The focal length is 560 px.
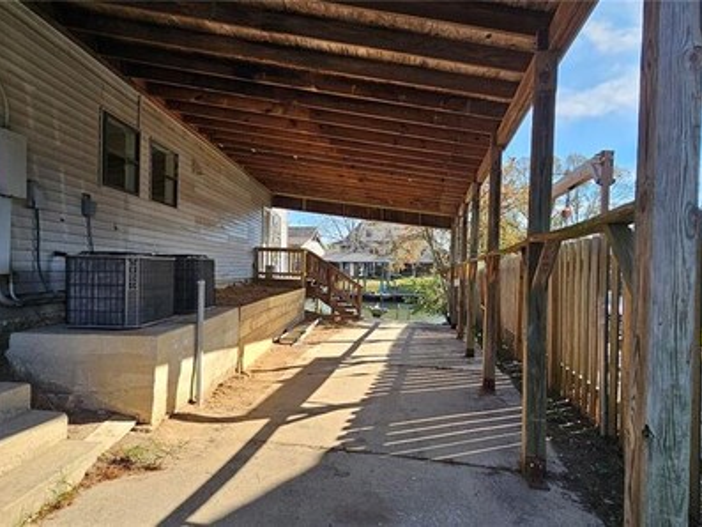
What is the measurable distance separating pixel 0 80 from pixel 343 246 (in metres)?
36.3

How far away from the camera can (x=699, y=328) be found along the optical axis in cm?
246

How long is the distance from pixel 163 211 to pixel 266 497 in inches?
221

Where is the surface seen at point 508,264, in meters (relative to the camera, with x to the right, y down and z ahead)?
(2.50, 0.02, 8.86)

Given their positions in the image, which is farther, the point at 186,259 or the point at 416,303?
the point at 416,303

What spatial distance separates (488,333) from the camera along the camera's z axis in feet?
18.4

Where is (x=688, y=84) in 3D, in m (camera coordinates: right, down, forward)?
(1.00, -0.53, 1.64)

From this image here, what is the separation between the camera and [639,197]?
179cm

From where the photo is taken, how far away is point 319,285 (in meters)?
14.4

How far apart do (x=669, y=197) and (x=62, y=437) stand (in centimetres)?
348

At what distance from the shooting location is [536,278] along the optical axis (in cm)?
349

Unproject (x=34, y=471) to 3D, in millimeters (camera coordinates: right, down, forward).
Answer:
(-1648, 1082, 2898)

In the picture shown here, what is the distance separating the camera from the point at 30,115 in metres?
4.79

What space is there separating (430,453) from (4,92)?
4.27 m

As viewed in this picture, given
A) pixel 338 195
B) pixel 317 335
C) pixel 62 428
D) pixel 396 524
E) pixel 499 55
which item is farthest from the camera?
pixel 338 195

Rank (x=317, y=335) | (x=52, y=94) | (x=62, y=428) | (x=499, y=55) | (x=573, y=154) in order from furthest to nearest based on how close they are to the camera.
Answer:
(x=573, y=154), (x=317, y=335), (x=52, y=94), (x=499, y=55), (x=62, y=428)

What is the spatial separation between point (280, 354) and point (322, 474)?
4.68m

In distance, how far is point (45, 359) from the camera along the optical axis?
13.0 ft

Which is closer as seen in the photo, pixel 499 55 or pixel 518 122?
pixel 499 55

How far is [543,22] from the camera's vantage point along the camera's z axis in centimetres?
376

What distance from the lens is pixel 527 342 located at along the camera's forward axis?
3513mm

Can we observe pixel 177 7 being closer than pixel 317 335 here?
Yes

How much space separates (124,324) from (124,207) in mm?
2756
